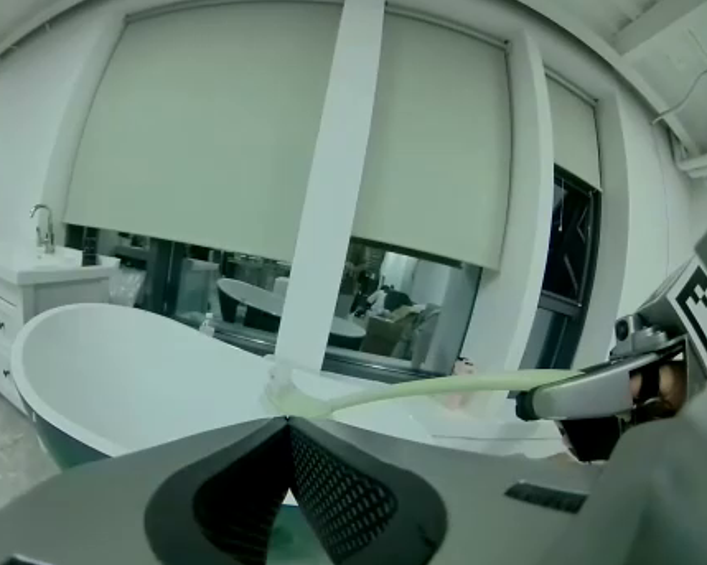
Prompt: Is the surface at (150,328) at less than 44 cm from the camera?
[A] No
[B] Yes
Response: [A]

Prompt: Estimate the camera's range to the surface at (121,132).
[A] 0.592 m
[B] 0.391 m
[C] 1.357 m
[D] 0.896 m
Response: [D]

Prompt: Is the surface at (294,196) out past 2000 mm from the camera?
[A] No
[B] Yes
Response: [A]

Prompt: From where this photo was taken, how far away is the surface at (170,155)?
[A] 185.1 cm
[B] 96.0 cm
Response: [B]

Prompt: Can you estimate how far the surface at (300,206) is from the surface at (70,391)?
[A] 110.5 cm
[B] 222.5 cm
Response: [A]

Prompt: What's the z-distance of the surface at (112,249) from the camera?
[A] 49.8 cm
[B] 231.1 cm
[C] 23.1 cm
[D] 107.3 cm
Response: [D]

